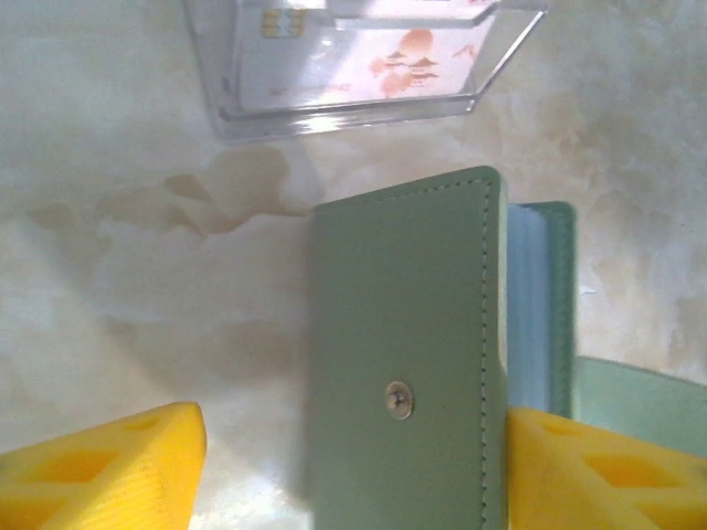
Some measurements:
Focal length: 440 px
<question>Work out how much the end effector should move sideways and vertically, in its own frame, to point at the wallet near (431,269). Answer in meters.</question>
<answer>0.018m right / 0.028m up</answer>
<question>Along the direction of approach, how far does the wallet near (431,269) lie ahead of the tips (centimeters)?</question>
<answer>1.9cm</answer>
